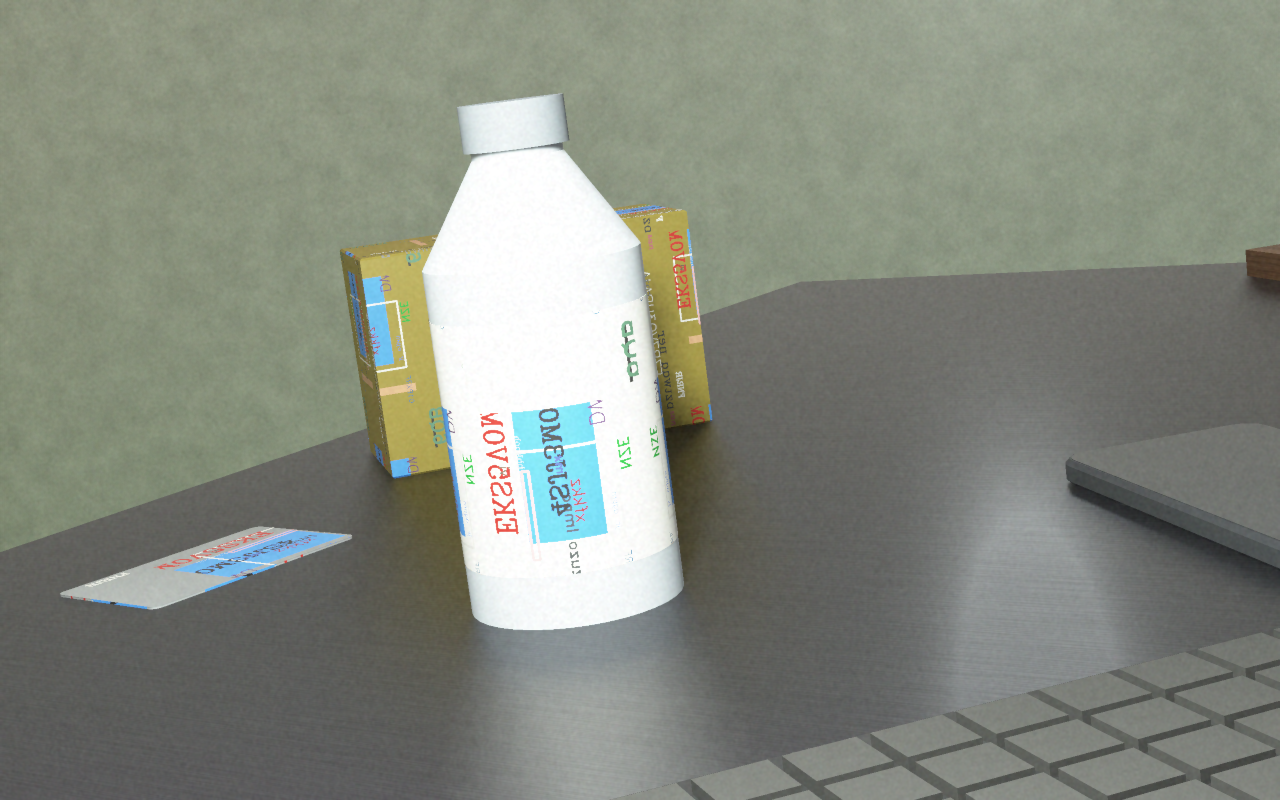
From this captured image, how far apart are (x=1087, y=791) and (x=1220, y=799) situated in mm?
24

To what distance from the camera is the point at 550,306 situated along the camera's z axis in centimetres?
52.6

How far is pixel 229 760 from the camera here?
0.468 metres

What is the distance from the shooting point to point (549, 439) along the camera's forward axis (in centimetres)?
53.1

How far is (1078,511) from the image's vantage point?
59.4cm

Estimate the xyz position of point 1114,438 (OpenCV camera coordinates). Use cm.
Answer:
(16.5, 1.3, 68.4)

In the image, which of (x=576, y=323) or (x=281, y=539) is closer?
(x=576, y=323)

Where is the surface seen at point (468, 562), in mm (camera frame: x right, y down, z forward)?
(-49, 46, 558)

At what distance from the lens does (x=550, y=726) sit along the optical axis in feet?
1.519

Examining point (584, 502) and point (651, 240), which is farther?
point (651, 240)

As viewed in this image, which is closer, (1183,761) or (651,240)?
(1183,761)

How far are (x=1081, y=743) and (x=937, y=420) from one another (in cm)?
39.2

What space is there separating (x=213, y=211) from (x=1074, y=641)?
3.570 metres

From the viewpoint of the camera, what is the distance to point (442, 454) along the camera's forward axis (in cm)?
77.8

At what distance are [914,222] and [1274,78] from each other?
681 mm

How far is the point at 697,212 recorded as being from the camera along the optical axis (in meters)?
3.713

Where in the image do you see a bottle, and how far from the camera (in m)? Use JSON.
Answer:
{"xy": [548, 384], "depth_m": 0.529}

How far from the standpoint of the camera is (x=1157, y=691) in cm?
39.0
